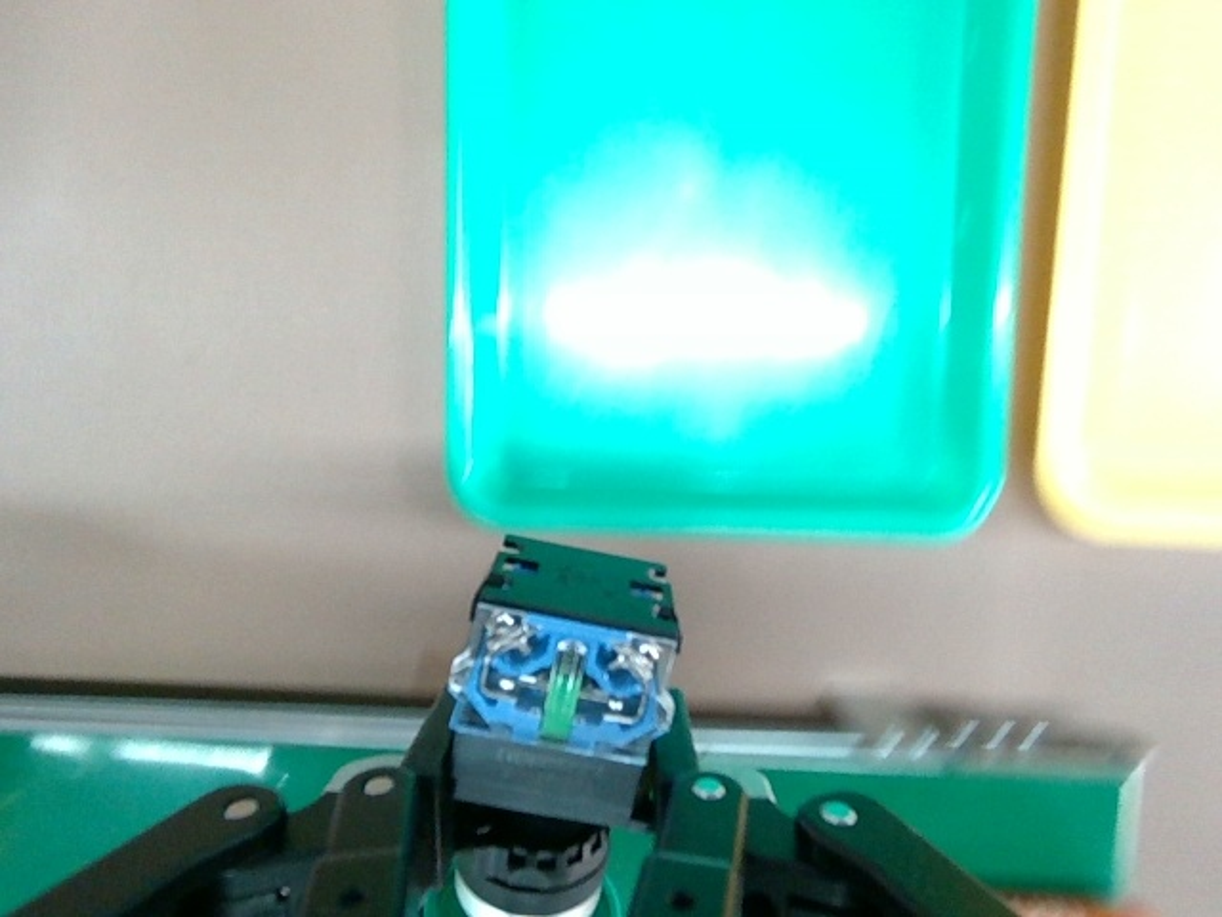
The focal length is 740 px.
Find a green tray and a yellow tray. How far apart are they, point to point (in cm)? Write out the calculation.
Green tray: at (736, 211), depth: about 34.3 cm
Yellow tray: at (1131, 411), depth: about 34.6 cm
Difference in the image plane: about 21.0 cm
Depth difference = 34.6 - 34.3 = 0.3 cm
Straight-line distance = sqrt(difference in the image plane^2 + depth difference^2) = sqrt(21.0^2 + 0.3^2) = 21.0 cm
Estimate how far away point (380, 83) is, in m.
0.342
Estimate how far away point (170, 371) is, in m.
0.361
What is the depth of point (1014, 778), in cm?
29.5
